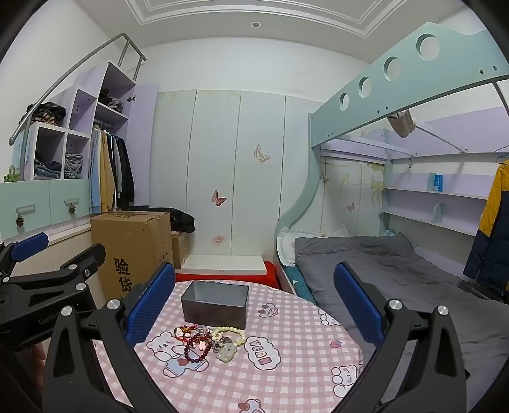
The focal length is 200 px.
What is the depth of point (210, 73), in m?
1.462
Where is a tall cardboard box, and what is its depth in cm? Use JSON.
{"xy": [136, 241], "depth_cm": 87.8}
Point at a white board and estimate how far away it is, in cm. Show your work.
Position in the image: (258, 157)
Endpoints: (234, 175), (280, 177)
Size in the image = sqrt((280 - 234)^2 + (177 - 175)^2) = 46 px
Physical size: about 38.2 cm
Distance = focal length * physical size / size in the image = 200 * 38.2 / 46 = 166.1 cm
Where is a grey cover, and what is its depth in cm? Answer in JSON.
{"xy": [387, 263], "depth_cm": 107.6}
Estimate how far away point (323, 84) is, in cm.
155.7
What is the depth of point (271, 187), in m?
1.628
